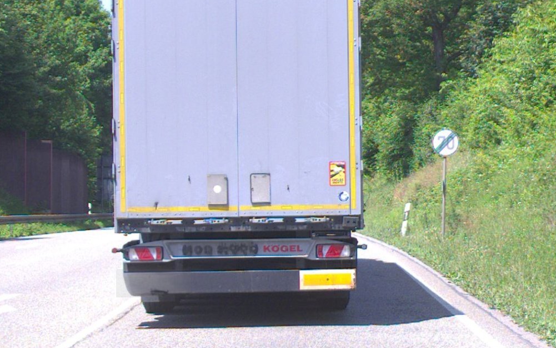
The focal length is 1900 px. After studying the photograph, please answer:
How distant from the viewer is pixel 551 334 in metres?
17.8

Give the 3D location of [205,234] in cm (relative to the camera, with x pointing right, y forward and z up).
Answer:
(-82, 2151, -68)

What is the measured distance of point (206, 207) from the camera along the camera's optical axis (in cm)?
1886

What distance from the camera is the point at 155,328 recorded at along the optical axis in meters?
19.2

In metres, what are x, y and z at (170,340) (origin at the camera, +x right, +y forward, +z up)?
(-1.01, 17.80, -1.54)

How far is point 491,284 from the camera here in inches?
1010

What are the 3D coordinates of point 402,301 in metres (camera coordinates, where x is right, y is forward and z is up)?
(1.54, 23.42, -1.56)

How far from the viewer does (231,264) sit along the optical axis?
65.7ft

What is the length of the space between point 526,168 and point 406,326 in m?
26.2

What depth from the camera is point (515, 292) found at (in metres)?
24.1

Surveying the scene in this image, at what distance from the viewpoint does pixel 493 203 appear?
44369 mm

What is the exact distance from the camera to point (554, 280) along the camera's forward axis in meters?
25.2

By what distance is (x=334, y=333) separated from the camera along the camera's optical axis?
18.5 m

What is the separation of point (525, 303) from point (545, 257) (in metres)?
8.99
